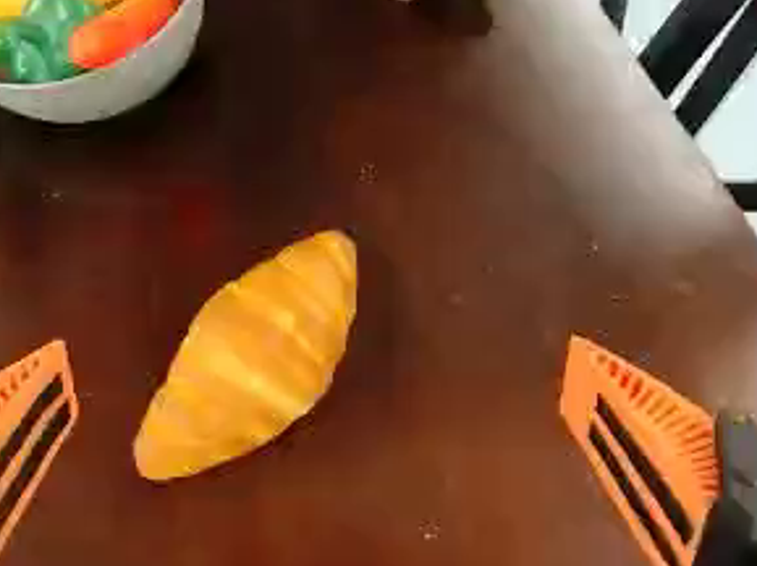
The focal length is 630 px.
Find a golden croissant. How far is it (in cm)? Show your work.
Pixel: (260, 349)
Opposite edges: (141, 471), (354, 258)
Apparent size = √((354 − 141)² + (471 − 258)²) = 301 px
Actual size ≈ 13.6 cm
Distance = focal length × actual size ÷ apparent size = 630 × 13.6 ÷ 301 = 28.5 cm
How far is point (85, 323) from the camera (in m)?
0.34
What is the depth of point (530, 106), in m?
0.38
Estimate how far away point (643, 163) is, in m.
0.35
